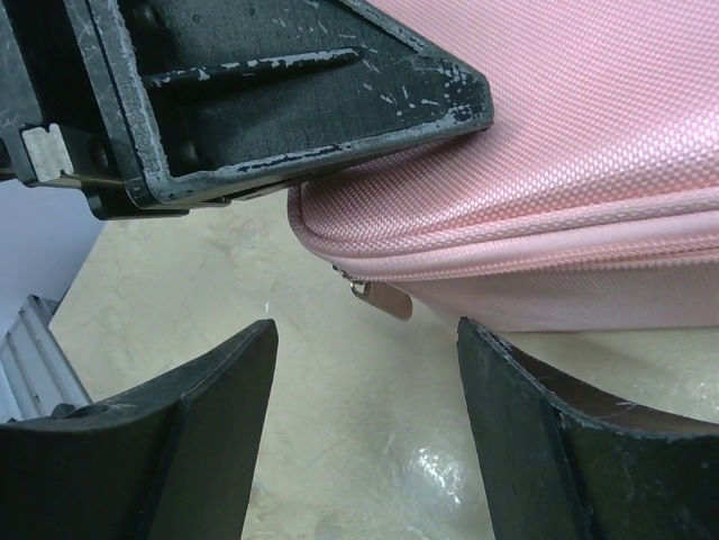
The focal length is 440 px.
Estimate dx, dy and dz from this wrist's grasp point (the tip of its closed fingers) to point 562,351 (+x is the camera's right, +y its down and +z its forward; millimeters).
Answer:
(79, 12, 26)

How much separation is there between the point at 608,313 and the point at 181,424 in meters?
0.13

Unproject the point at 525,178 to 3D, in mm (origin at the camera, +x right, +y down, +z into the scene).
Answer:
(36, -23, 102)

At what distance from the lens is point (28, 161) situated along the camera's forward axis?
0.08m

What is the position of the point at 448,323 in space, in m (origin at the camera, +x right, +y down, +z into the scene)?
(0.038, 0.022, 0.207)

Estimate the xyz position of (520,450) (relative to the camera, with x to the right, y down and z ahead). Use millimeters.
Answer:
(31, 35, 88)

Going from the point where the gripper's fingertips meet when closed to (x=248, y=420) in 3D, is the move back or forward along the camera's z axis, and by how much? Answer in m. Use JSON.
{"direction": "back", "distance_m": 0.032}

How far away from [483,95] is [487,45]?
2.8 centimetres

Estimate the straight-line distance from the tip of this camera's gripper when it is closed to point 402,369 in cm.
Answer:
7.1

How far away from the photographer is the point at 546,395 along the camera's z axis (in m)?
0.08

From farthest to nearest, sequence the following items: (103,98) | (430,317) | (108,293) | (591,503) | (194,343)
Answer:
(108,293), (194,343), (430,317), (103,98), (591,503)

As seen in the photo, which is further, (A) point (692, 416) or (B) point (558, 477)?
(A) point (692, 416)

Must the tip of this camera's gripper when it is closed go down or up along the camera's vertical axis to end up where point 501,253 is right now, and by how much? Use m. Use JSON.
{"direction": "up", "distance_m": 0.023}

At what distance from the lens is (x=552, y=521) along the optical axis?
0.07 m

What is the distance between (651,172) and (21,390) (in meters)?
0.54

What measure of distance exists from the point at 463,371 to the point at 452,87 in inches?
3.32

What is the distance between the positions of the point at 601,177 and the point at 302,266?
204mm

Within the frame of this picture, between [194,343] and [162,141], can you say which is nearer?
[162,141]

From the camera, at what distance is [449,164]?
11.4cm

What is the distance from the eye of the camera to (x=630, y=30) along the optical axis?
0.10m

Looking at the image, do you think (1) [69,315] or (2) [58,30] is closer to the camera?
(2) [58,30]

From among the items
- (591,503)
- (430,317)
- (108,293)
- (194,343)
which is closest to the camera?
(591,503)

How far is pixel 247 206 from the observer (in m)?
0.33

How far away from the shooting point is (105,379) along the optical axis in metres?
0.36

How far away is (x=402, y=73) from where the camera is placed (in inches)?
4.06

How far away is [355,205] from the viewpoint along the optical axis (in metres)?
0.13

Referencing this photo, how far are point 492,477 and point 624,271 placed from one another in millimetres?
61
